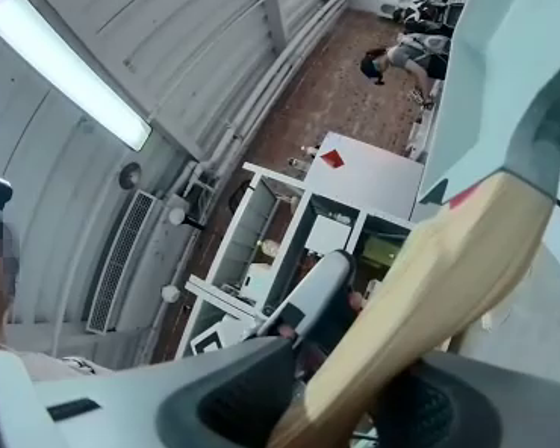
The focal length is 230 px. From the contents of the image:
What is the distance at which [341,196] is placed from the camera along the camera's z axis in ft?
5.195

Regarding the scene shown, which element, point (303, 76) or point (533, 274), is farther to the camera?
point (303, 76)

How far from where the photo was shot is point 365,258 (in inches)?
66.12

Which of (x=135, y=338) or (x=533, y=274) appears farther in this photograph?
(x=135, y=338)

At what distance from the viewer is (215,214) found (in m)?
2.524

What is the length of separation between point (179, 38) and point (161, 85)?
1.434ft

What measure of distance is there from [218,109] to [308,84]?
1181 mm

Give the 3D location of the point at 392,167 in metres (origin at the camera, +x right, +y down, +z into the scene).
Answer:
(0.828, -0.434, 1.535)

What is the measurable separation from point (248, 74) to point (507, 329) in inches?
138.92

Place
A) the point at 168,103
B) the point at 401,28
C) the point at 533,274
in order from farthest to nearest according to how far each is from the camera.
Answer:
the point at 401,28
the point at 168,103
the point at 533,274

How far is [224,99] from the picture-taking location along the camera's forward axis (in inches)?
98.56

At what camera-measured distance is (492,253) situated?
2.23 inches

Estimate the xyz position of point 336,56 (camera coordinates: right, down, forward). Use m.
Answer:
(0.701, -2.376, 2.735)

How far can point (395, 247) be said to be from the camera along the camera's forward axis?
1.576 meters

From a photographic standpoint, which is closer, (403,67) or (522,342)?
(522,342)

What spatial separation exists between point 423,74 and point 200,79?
2066 millimetres

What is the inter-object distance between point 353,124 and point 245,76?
147.9 centimetres

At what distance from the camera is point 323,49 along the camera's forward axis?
2836 millimetres

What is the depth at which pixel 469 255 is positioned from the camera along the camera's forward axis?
0.059 meters

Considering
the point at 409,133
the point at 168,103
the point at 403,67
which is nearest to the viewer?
the point at 403,67

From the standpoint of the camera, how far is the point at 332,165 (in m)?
1.654

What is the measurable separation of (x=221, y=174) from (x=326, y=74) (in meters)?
1.903

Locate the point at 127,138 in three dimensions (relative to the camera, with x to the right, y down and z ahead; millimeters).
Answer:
(-990, -535, 1342)
